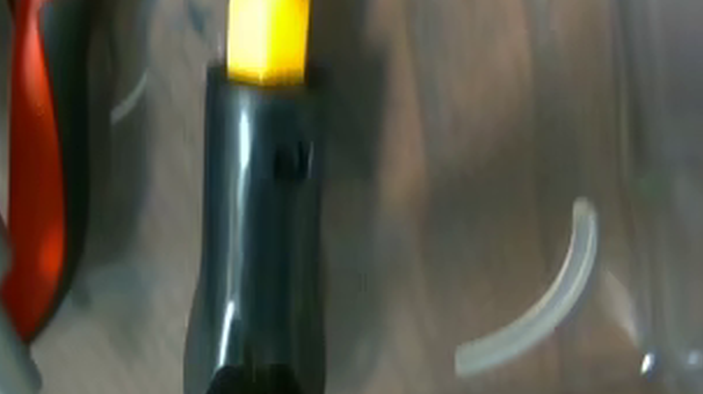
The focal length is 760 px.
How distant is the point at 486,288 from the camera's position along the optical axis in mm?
143

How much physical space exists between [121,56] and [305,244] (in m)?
0.043

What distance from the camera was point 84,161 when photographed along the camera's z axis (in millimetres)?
117

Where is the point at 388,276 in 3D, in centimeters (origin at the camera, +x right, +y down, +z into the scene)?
(0.6, 1.4, 14.1)

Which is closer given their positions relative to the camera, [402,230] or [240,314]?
[240,314]

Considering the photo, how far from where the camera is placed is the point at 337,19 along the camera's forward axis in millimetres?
118

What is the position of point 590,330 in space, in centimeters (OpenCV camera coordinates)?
(4.4, 2.4, 14.8)

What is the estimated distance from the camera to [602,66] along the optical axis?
12.4cm

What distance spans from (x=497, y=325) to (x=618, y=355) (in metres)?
0.024

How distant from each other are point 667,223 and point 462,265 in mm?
35

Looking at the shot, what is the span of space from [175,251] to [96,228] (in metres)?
0.015

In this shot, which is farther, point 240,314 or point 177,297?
point 177,297

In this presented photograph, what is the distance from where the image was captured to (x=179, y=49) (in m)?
0.119

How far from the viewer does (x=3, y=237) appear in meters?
0.109

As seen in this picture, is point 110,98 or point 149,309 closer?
point 110,98

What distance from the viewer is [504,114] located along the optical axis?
5.00 inches

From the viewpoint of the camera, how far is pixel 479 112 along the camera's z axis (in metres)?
0.127

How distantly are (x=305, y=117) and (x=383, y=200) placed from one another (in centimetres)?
3.0

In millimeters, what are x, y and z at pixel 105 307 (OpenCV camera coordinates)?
(-47, 21, 141)

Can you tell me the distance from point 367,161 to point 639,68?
4.5 centimetres

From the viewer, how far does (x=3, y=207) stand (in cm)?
12.7
